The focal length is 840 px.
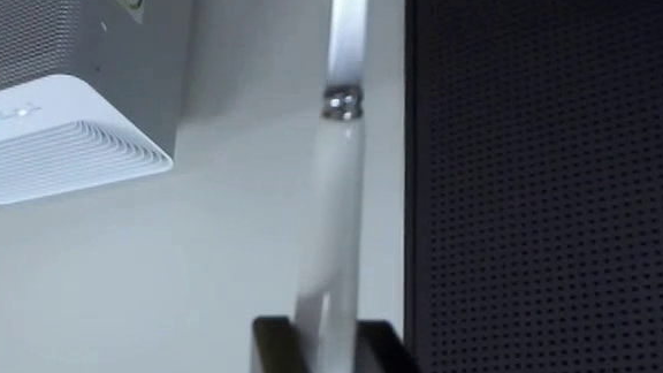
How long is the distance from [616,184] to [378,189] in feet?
0.800

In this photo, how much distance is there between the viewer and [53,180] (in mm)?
1122

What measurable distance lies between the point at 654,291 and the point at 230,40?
628 mm

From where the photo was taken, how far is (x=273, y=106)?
1.073 meters

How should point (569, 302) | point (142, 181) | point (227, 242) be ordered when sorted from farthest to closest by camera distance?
point (142, 181)
point (227, 242)
point (569, 302)

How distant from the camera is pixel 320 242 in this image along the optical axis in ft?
0.544

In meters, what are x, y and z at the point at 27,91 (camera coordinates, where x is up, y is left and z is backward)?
(0.109, 0.339, -0.920)

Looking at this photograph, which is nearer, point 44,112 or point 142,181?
point 44,112

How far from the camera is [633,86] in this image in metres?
0.847

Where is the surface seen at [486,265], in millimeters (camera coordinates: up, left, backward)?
(-77, -145, -844)

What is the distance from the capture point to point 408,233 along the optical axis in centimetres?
90.1

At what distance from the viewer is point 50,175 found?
1.108 metres

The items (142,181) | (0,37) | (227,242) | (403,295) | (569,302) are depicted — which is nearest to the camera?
(569,302)

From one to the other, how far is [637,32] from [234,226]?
468 millimetres

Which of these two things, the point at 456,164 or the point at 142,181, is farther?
the point at 142,181

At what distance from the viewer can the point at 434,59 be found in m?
0.964

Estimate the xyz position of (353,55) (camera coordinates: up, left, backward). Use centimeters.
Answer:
(2.3, -0.3, -15.5)

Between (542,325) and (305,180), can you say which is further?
(305,180)

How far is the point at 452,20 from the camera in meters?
0.971

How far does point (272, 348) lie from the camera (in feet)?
0.504

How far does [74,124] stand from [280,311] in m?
0.332

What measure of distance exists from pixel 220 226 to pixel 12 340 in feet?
1.265

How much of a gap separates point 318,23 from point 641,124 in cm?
41.7
